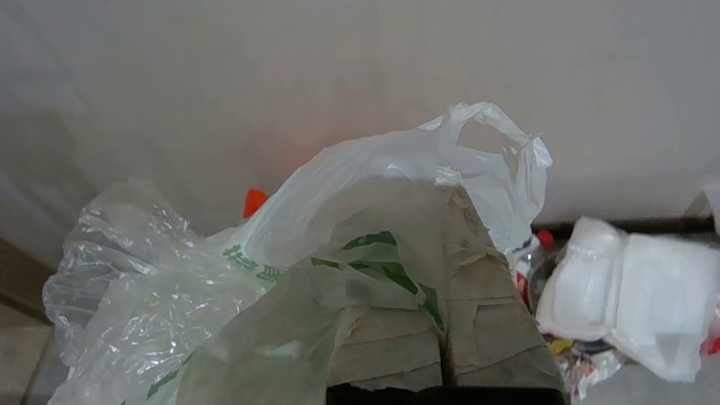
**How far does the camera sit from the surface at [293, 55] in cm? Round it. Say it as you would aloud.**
Fifty-two centimetres.

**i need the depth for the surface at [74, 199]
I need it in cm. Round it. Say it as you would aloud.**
Seventy-eight centimetres.

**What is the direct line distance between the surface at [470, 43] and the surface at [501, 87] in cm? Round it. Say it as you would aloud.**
Eight centimetres.

